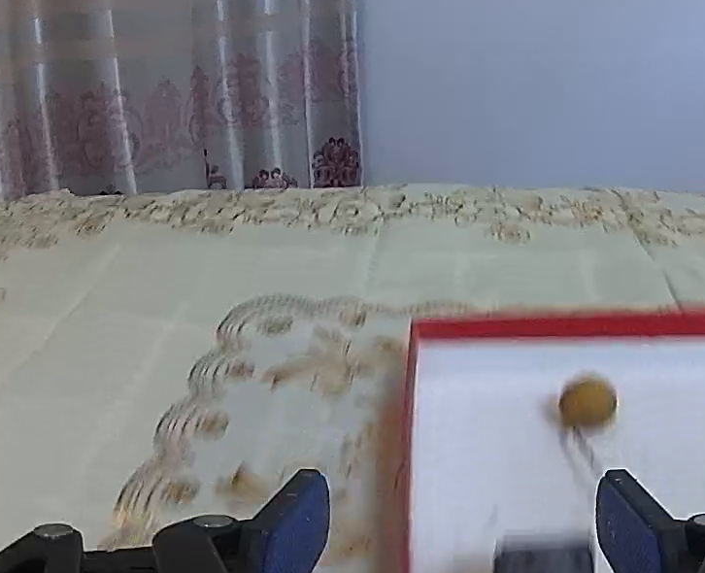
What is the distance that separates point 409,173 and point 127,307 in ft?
3.243

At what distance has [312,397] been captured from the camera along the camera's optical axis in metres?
0.376

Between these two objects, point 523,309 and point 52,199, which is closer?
point 523,309

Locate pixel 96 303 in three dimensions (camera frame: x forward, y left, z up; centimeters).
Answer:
(49.1, 18.1, -1.1)

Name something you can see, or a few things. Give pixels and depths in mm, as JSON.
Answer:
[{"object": "tabletop", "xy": [81, 326], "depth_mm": 462}]

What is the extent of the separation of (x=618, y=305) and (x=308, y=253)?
0.227 metres

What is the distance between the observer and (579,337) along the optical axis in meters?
0.370

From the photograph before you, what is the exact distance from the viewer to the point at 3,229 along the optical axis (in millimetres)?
631

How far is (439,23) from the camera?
1260mm

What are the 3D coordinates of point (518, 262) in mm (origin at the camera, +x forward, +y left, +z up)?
(513, -118, 17)

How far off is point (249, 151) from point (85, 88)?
15.23 inches

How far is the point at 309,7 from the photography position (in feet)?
4.246

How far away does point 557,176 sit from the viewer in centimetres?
127.6

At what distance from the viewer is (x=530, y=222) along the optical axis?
0.578m

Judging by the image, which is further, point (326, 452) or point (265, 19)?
point (265, 19)

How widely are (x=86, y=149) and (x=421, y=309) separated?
71.6cm

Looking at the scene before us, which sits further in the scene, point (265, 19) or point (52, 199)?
point (265, 19)

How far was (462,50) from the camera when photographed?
1.262 m
